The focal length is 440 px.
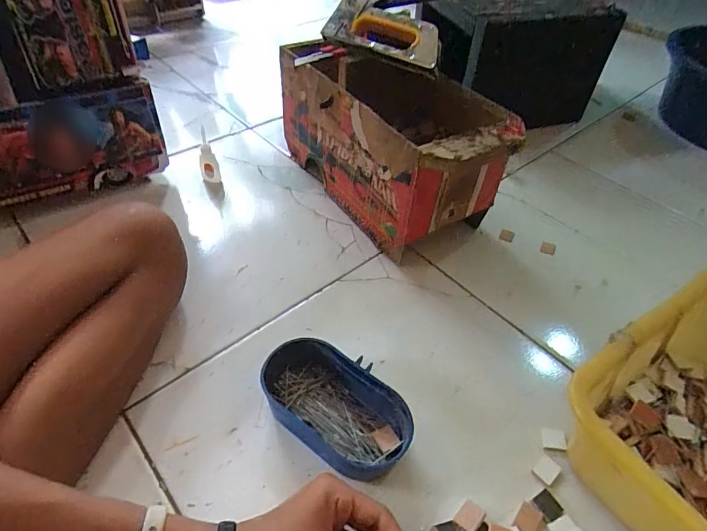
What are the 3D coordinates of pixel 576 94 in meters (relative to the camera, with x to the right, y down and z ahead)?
(0.453, -0.346, 0.898)

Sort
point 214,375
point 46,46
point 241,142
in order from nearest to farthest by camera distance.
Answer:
point 214,375, point 46,46, point 241,142

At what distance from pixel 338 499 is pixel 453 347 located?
23.7cm

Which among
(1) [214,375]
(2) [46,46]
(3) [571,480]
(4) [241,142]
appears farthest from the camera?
(4) [241,142]

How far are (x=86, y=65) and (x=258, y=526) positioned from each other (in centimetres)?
58.5

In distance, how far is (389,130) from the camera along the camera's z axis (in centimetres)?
50.7

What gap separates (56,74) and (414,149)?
0.456m

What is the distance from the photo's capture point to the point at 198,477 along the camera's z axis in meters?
0.409

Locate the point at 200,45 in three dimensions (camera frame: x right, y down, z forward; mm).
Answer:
(-385, -556, 1116)

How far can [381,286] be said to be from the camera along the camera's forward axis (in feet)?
1.864

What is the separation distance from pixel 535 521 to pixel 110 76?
716 millimetres

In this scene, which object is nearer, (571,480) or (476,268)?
(571,480)

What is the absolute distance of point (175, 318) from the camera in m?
0.529

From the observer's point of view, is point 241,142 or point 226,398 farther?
point 241,142

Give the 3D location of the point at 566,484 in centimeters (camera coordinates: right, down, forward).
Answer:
(19.9, 20.4, 41.3)

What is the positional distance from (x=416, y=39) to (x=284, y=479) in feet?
1.605

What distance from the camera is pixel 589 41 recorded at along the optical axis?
816 mm

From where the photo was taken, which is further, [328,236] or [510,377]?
[328,236]

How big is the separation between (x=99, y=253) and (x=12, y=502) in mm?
239

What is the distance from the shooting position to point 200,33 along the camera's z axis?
1101 millimetres

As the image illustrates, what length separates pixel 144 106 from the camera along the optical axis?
24.86 inches

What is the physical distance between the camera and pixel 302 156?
740 mm

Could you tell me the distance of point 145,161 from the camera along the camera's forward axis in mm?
668
